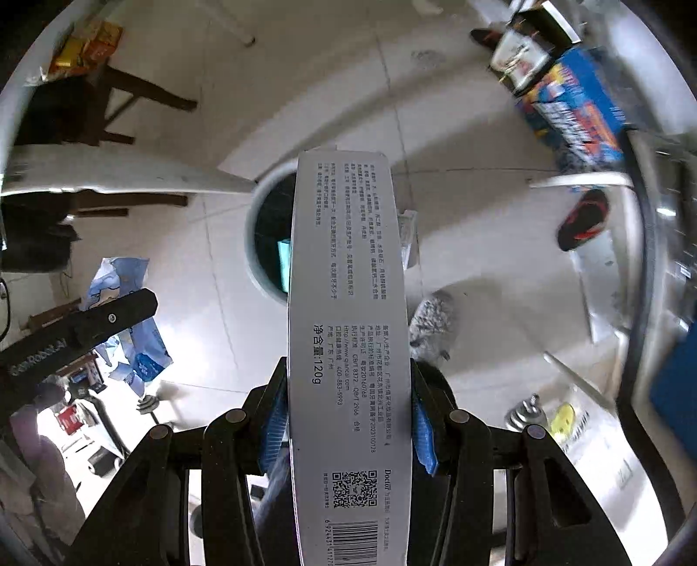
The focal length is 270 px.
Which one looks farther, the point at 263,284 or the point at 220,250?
the point at 220,250

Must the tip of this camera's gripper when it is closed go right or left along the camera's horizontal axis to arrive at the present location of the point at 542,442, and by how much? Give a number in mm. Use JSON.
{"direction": "right", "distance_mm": 59}

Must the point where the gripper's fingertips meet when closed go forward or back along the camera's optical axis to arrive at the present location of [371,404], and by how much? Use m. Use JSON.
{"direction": "back", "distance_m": 0.035}

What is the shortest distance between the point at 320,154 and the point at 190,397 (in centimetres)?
113.4

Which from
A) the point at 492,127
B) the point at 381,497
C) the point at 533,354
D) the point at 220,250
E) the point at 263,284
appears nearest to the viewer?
the point at 381,497

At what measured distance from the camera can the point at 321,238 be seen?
0.11m

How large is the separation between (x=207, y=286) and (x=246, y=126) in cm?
50.4

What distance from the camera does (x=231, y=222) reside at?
0.70 metres

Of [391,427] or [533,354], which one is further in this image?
[533,354]

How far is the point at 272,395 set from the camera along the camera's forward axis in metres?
0.09

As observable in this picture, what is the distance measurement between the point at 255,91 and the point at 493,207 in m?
0.74

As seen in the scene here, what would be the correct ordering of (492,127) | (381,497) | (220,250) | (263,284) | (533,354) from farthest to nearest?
(220,250), (533,354), (492,127), (263,284), (381,497)

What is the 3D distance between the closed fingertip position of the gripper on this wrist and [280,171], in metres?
0.36

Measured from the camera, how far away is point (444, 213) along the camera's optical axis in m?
0.59

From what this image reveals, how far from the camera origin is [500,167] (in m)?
0.53

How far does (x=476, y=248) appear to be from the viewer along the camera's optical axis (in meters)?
0.59

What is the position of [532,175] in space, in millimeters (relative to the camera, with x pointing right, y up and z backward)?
(472, 309, -514)

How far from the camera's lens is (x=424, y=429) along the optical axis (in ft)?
0.26

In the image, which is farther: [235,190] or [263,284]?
[235,190]

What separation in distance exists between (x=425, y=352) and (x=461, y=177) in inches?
17.07

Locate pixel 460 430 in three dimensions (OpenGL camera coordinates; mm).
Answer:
(34, -41, -69)

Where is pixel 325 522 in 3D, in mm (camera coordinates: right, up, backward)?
(-9, -90, -79)

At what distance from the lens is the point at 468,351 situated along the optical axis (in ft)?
2.15

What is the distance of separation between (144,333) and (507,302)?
0.72m

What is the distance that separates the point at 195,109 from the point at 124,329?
35.94 inches

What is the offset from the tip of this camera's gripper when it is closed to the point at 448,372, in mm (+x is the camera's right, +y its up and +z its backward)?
(275, -170, -551)

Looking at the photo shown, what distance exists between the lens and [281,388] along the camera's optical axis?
9.5 centimetres
